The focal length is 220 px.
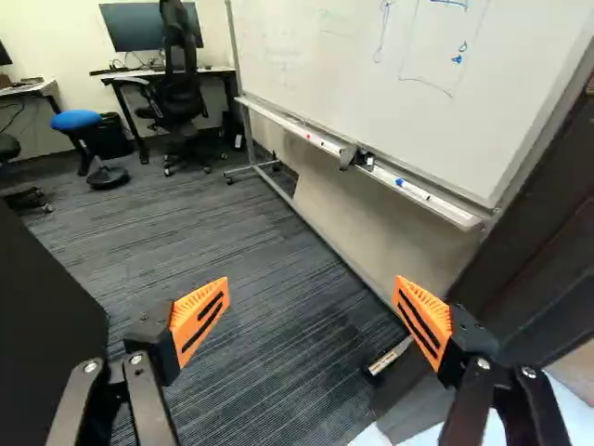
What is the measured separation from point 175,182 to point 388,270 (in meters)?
2.025

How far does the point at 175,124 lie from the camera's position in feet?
6.816

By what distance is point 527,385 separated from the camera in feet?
0.299

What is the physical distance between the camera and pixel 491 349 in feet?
0.360

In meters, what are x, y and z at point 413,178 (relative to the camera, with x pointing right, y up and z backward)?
(0.344, 0.170, -0.697)

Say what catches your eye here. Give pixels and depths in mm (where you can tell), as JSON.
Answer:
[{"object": "blue-topped stool", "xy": [76, 122], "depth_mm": 1605}, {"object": "dark panel", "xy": [46, 325]}, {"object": "wheeled whiteboard", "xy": [408, 83], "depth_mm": 606}]

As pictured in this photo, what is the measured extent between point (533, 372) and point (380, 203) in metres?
1.014

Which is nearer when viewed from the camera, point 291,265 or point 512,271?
point 512,271

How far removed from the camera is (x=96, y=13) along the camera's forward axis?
74.97 inches

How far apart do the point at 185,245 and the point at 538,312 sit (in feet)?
5.287

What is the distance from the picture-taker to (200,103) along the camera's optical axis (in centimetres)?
210.1

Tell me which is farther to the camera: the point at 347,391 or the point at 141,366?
the point at 347,391

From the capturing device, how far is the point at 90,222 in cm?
161.8

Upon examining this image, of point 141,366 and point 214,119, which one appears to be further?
point 214,119

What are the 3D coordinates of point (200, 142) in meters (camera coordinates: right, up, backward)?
(-1.343, 1.167, -2.864)

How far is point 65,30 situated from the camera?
1861 mm

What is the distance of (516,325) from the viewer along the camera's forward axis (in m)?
0.284

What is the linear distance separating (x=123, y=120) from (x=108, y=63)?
0.561m
